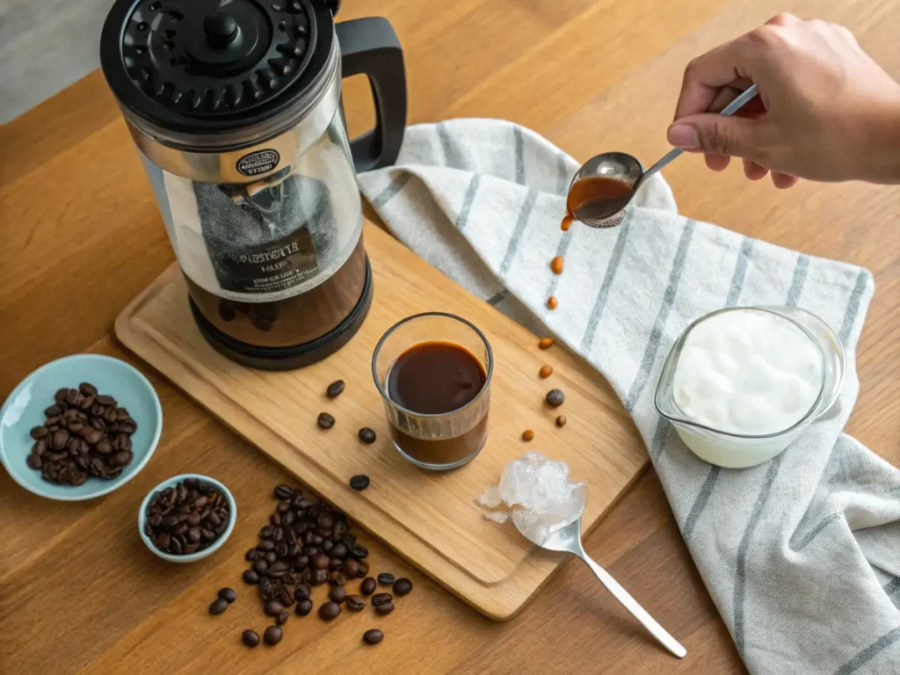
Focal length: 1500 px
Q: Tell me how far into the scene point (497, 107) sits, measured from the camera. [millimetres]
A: 951 mm
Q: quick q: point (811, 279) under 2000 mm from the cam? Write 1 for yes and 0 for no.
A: 1
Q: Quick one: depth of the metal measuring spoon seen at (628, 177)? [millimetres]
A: 859 mm
